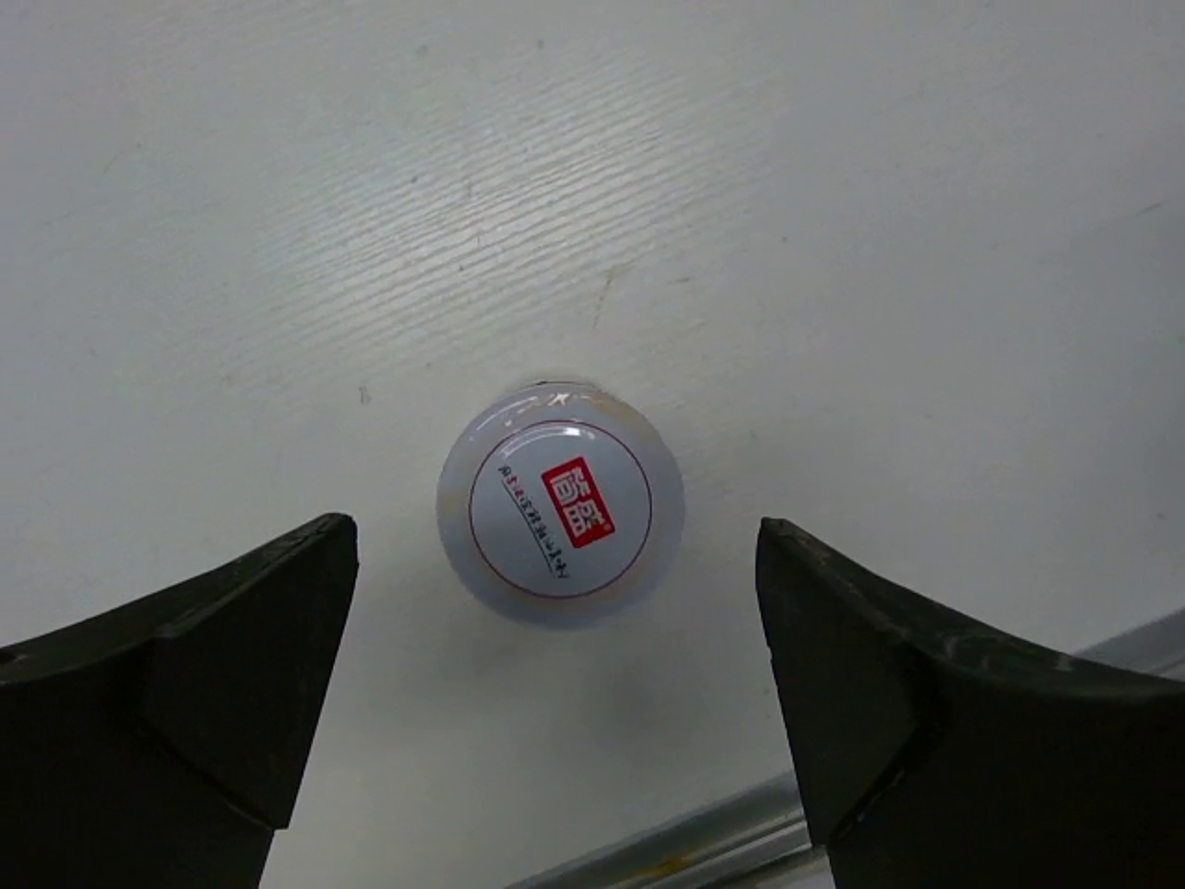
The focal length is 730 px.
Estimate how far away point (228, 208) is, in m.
0.26
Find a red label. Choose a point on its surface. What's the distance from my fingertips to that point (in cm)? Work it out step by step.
Where the fingertips would meet: at (552, 533), depth: about 14.9 cm
Red label: at (569, 482), depth: about 17.9 cm
Forward = object depth - fingertip depth = 17.9 - 14.9 = 3.0 cm
Right of the fingertips: about 0.3 cm
Down from the fingertips: about -0.9 cm
Total distance = sqrt(forward^2 + right^2 + down^2) = sqrt(3.0^2 + 0.3^2 + (-0.9)^2) = 3.1 cm
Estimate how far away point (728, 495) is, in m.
0.28
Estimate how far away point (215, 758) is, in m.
0.09
